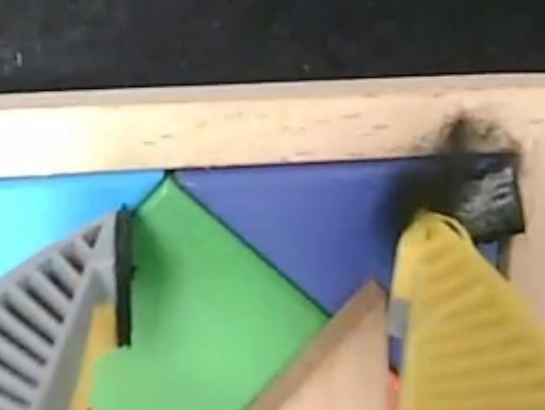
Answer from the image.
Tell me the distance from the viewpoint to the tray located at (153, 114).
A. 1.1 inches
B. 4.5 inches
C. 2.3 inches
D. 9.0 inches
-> B
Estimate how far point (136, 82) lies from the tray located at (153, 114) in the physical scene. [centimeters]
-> 0.6 centimeters
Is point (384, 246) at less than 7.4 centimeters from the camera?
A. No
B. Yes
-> A
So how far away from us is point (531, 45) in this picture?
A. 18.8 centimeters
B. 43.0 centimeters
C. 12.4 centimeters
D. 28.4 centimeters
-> C
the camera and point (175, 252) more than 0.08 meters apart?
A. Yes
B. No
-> A
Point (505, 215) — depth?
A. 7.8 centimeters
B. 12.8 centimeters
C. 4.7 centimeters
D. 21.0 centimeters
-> B
